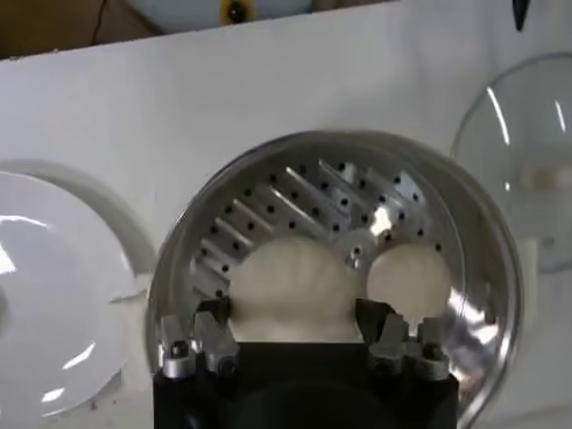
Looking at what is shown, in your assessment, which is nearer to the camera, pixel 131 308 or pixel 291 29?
pixel 131 308

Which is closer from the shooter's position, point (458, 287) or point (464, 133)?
point (458, 287)

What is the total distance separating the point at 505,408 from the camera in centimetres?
58.3

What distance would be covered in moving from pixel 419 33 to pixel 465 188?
0.281 m

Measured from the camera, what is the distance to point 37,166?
1.459ft

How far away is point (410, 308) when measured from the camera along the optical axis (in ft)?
1.090

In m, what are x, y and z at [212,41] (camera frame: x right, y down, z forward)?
(-0.087, -0.204, 0.453)

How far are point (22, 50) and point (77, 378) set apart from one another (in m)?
1.068

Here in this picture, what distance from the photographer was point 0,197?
0.438 meters

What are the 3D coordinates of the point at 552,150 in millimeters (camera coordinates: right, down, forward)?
(353, -84, 519)

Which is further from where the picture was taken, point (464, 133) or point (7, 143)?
point (464, 133)

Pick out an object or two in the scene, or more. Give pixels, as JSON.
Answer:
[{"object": "steamed baozi", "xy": [291, 289]}]

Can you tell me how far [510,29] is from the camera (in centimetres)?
49.4

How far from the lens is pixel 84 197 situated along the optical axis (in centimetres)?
45.7

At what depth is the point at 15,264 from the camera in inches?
17.93

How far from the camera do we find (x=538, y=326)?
566mm

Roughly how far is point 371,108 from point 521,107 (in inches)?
7.92

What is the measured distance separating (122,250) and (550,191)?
0.566 meters
